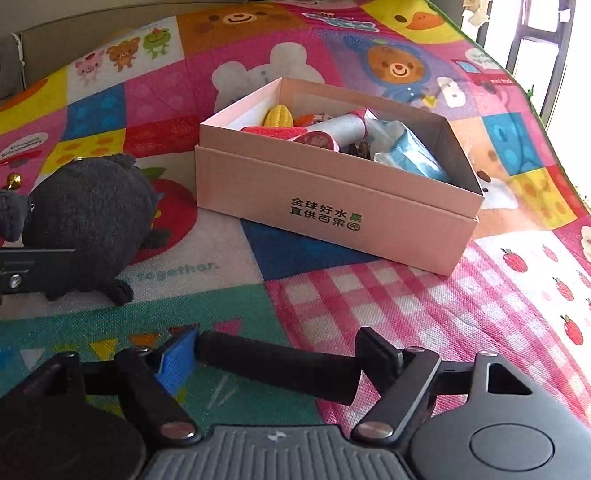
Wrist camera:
the spot at pixel x=500, y=345 depth: 180 millimetres
nearer of the spot at pixel x=30, y=353 and the spot at pixel x=94, y=22: the spot at pixel x=30, y=353
d_depth(the spot at pixel x=2, y=176, the spot at pixel x=85, y=200): 132 millimetres
the spot at pixel x=85, y=250 depth from viewpoint: 133 millimetres
distance from camera to the spot at pixel x=315, y=188: 217 millimetres
